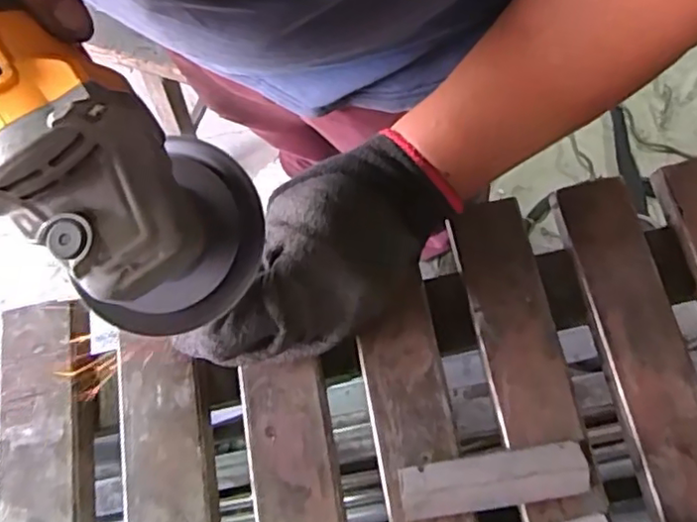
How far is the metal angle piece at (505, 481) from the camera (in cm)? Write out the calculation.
Edge pixels: (400, 495), (589, 466)
Actual size ≈ 10.8 cm
Size in the image = √((589 - 400)² + (495 - 466)²) = 191 px
Focal length ≈ 620 px
Depth = focal length × actual size / size in the image = 620 × 10.8 / 191 = 35.1 cm
